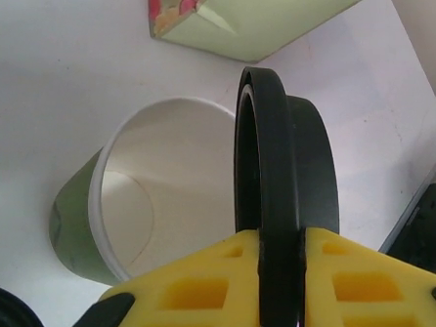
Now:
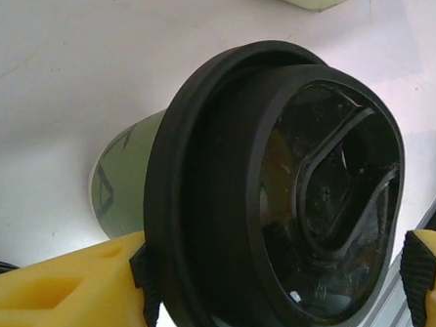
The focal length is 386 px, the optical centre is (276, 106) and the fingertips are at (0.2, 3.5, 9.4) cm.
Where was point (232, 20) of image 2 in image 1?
[175, 75]
